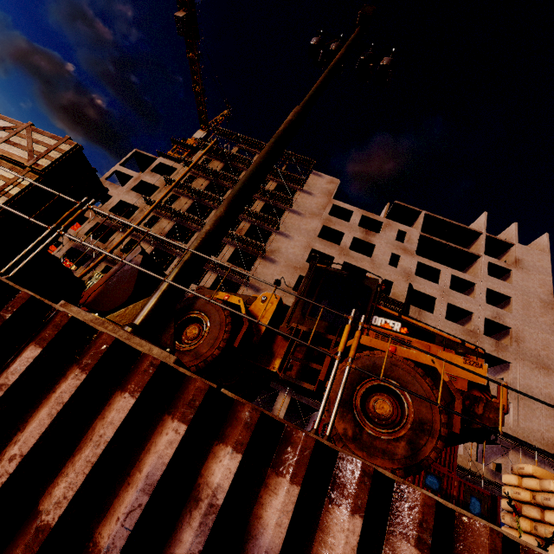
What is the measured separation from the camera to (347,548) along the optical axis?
1973 mm

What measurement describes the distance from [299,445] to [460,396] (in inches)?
143

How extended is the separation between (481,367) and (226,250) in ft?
93.7

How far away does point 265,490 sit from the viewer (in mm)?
2193

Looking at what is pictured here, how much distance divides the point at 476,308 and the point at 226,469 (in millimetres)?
35934

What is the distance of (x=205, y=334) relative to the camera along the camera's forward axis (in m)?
5.96

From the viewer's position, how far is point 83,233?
31.5m

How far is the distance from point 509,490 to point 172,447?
20.2 feet

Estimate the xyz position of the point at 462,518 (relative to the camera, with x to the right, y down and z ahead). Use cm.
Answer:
(147, 191, 219)

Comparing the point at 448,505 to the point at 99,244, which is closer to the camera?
the point at 448,505

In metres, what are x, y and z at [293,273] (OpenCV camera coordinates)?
(1.78, -0.34, 30.80)

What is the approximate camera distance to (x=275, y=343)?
6.71 metres

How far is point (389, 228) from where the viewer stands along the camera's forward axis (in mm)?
35062

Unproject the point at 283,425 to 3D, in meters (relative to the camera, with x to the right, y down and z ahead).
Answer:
(0.06, 1.31, 2.45)

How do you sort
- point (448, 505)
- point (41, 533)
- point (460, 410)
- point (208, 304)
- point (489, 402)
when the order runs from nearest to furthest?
1. point (41, 533)
2. point (448, 505)
3. point (460, 410)
4. point (489, 402)
5. point (208, 304)

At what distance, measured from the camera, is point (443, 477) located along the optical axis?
51.3 ft

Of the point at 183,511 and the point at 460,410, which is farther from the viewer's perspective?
the point at 460,410

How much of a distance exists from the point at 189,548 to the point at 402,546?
1.54 m

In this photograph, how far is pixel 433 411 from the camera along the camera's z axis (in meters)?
4.31

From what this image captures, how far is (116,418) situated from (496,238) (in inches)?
1778

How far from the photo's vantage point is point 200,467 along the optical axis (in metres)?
2.26

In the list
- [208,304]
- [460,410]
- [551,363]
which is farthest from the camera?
[551,363]

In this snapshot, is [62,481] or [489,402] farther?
[489,402]
